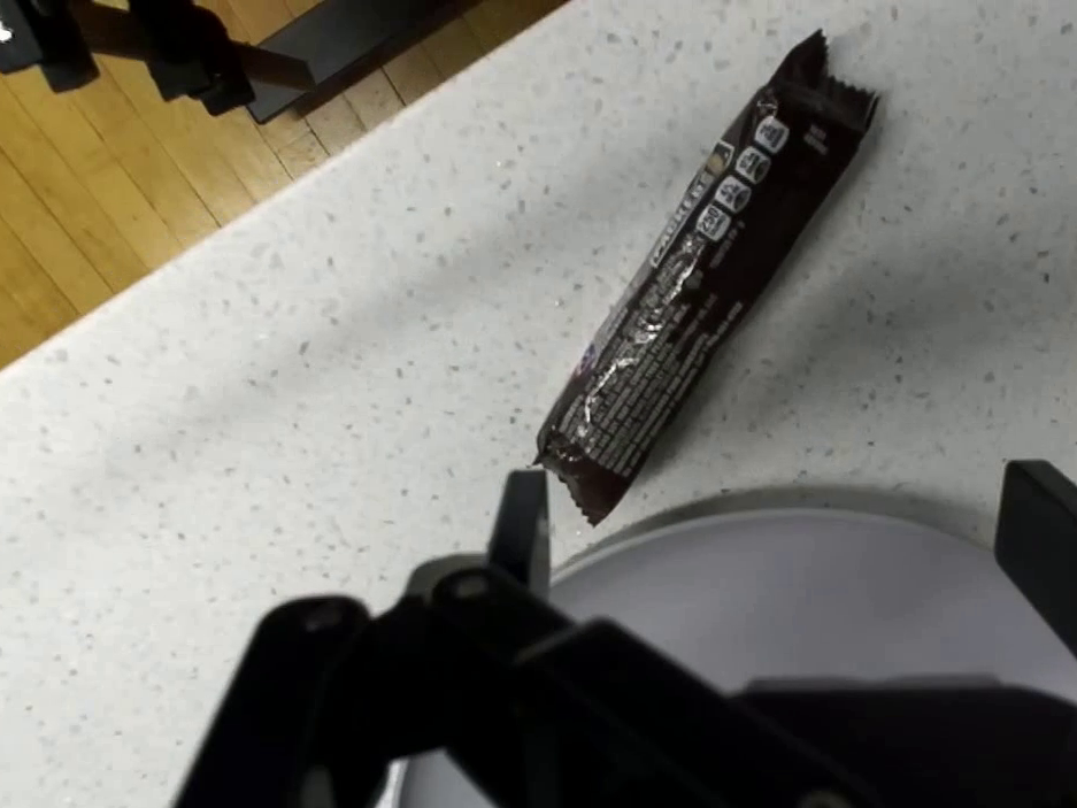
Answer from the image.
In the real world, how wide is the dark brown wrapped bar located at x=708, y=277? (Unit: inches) 1.2 in
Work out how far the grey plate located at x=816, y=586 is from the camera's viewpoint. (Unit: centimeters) 27.0 cm
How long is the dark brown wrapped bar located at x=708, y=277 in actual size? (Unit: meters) 0.132 m
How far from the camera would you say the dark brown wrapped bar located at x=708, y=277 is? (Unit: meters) 0.218 m
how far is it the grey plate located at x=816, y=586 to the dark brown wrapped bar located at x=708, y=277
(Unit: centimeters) 11.3 cm
